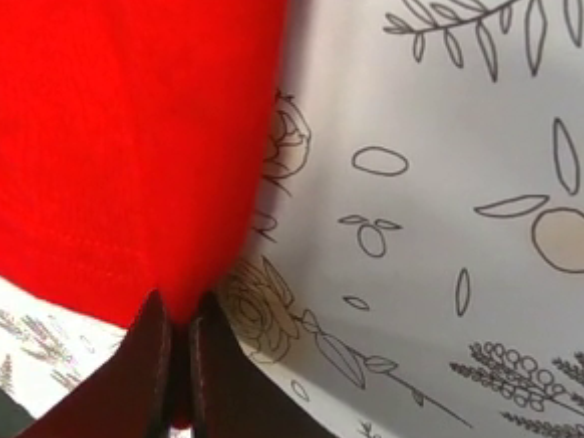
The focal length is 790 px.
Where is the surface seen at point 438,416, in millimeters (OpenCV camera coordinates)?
(23, 32, 131)

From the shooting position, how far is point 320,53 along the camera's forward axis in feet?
0.344

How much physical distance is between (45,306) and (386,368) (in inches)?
3.86

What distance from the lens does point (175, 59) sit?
4.28 inches

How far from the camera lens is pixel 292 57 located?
0.108 metres

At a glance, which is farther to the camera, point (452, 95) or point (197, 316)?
point (197, 316)

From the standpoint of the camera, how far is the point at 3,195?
160mm

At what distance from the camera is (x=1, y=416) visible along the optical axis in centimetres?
25.7

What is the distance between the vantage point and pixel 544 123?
93mm

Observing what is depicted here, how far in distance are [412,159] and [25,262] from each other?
9.8 cm

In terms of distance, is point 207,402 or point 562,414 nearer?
point 207,402

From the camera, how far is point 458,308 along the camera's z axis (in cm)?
11.6

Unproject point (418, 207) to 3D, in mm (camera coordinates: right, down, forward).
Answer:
(17, -2, 110)

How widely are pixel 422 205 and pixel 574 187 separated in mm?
21

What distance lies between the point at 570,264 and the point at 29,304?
0.140 metres

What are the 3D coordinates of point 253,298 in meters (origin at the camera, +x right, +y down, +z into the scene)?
(-0.007, 0.014, 0.142)

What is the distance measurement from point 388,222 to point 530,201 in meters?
0.021

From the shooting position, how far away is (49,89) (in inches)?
5.21

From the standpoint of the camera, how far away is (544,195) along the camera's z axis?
3.87 inches

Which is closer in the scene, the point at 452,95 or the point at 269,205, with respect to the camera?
the point at 452,95

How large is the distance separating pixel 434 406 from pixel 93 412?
63 millimetres
